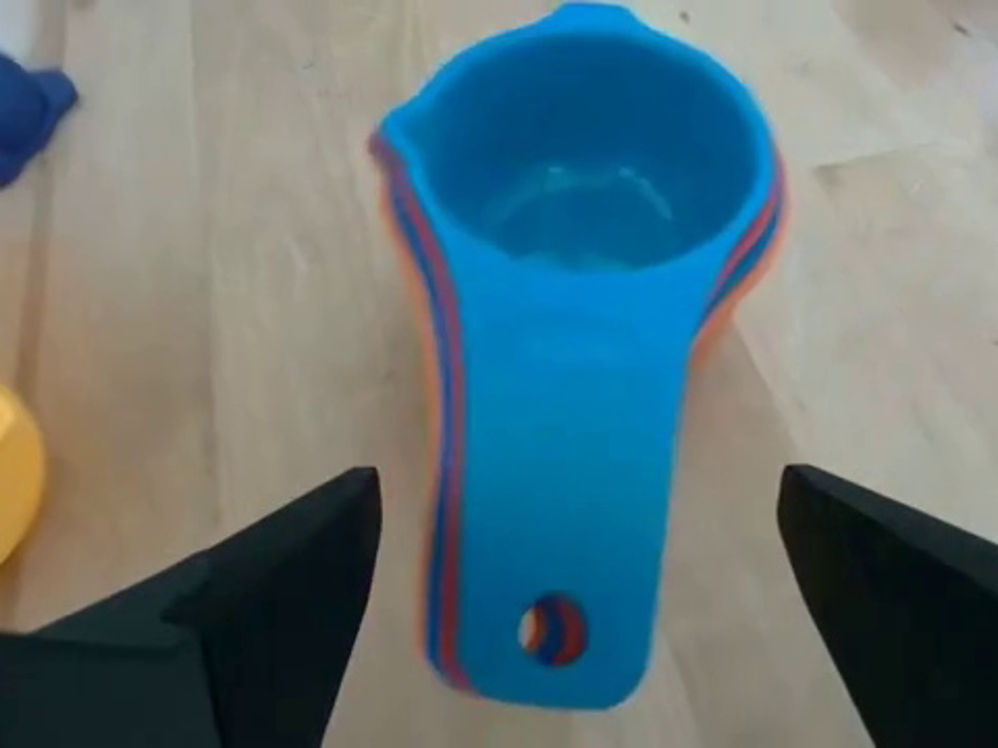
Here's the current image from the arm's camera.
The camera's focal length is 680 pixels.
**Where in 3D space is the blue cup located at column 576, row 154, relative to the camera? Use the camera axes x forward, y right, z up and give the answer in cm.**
16.1, 1.5, 5.3

